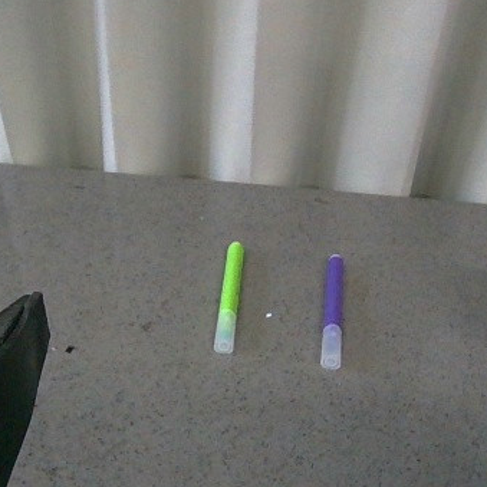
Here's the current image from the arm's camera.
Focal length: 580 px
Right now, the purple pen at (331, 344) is 375 millimeters from the gripper tips.
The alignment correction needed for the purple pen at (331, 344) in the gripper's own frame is 80 millimeters to the right and 259 millimeters down.
